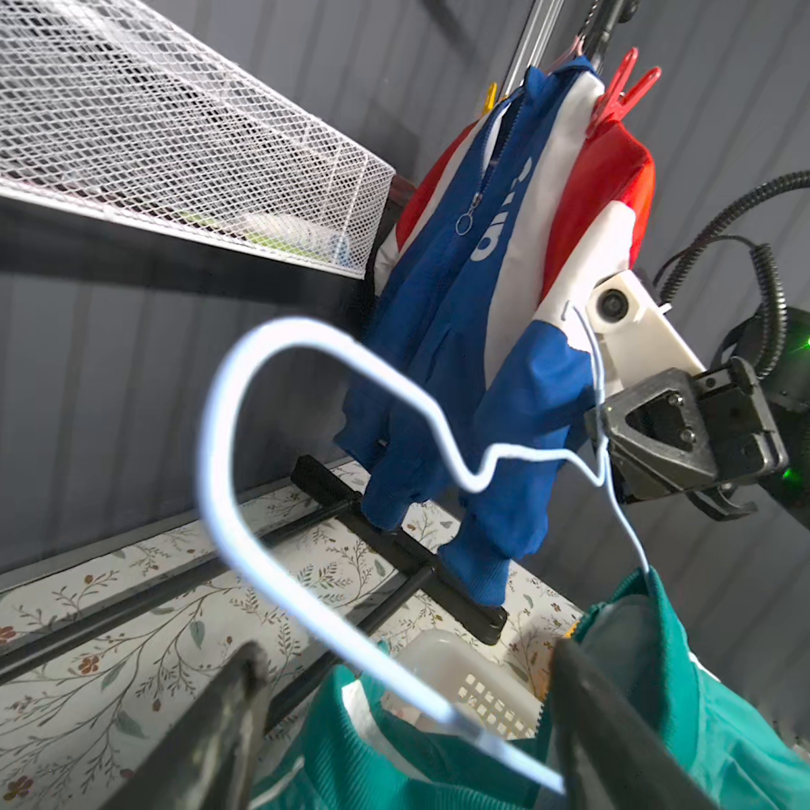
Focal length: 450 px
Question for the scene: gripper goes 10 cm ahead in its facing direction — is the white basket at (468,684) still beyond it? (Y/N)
Y.
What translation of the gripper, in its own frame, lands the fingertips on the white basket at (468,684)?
Shift 6.0 cm to the right, 30.9 cm down and 19.7 cm forward.
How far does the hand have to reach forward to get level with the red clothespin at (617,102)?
Estimated 36.2 cm.
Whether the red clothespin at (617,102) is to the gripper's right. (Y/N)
Y.
